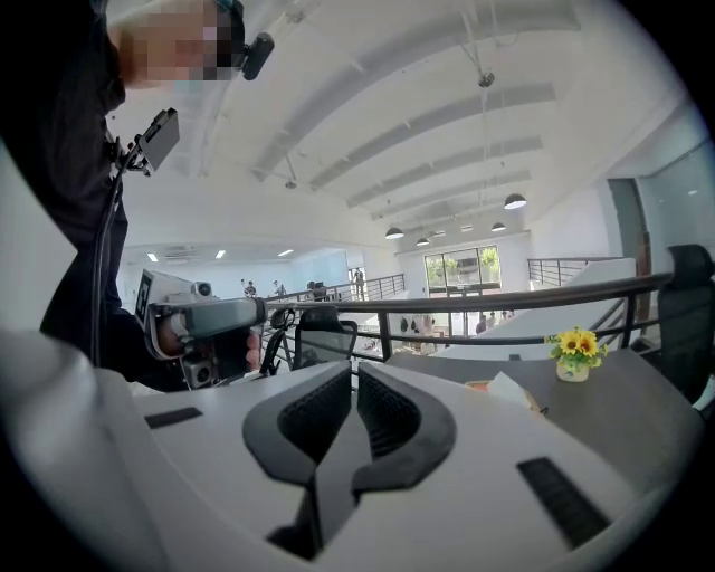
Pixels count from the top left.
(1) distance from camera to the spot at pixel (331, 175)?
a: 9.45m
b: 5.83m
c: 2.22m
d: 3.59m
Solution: d
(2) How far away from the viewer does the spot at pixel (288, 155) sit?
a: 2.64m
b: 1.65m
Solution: a
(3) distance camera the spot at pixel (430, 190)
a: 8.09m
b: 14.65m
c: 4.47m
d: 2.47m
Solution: c
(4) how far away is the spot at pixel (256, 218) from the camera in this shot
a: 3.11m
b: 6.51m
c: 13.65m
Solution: a
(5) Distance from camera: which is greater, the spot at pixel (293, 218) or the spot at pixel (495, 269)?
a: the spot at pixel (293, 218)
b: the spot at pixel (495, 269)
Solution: b
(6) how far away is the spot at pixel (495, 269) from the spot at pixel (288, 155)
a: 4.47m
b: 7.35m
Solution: b
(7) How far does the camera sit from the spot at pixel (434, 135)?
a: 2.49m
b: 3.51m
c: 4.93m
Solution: a
